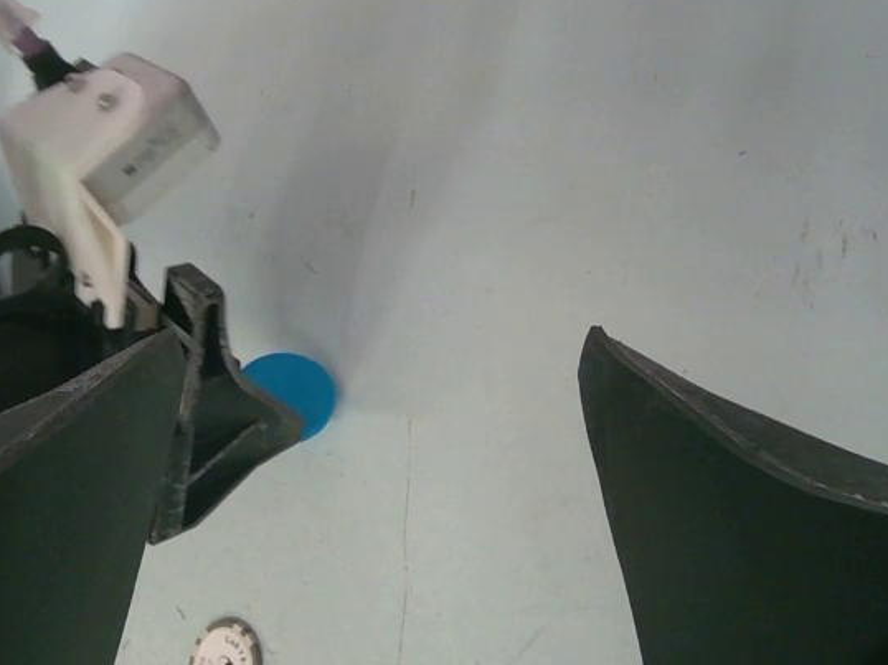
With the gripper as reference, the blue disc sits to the left.
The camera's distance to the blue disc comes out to 35.2 cm.
